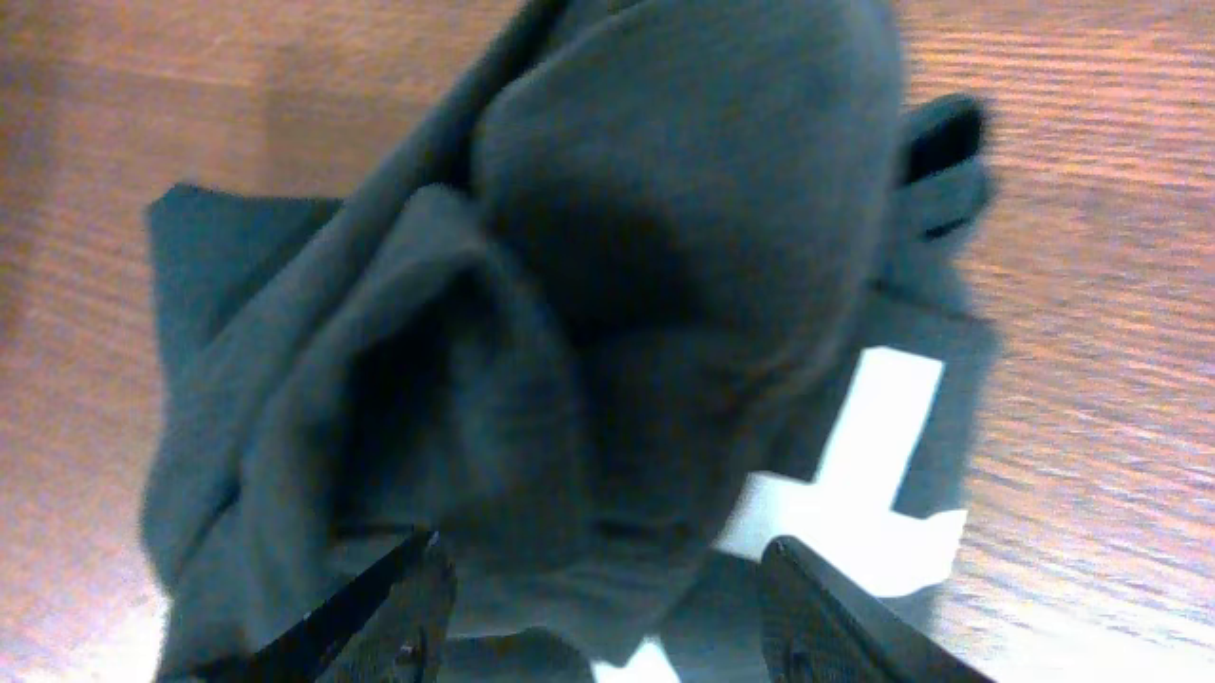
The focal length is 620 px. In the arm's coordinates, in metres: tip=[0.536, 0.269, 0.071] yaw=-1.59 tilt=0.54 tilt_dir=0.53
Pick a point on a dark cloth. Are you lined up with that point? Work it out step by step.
Dark cloth: at (496, 351)
Where the gripper would land: (637, 527)
Offset right in the image ≈ -0.026 m
Offset up in the image ≈ 0.034 m
Image right, in the arm's axes = (cos(yaw), sin(yaw)) = (cos(-1.59), sin(-1.59)) = (-0.019, -1.000)
Image up, in the arm's axes = (-sin(yaw), cos(yaw)) = (1.000, -0.019)
Move = offset right × image right + offset up × image up = -0.026 × (-0.019, -1.000) + 0.034 × (1.000, -0.019) = (0.034, 0.025) m
New position = tip + move = (0.536, 0.269) + (0.034, 0.025) = (0.570, 0.294) m
Distance to move = √(0.034² + 0.025²) = 0.042 m
Lined up (within 0.02 m)? 0.042 ≥ 0.02, so no
